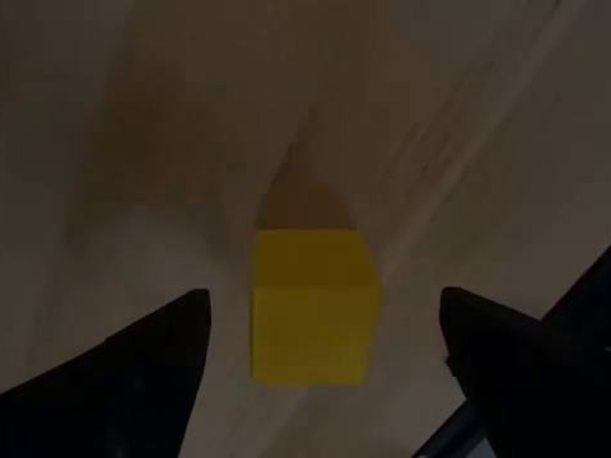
Distance of the surface at (433,216) from the lens? (in inches)
=> Approx. 4.7 inches
Give a pixel on the small yellow cube, and its distance along the optical axis in inches.
=> (312,303), 3.6 inches
How far does the surface at (63,138) lie from the point of view of this shot? (in inches)
=> Approx. 4.0 inches
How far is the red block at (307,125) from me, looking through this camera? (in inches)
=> I can't see the red block here.
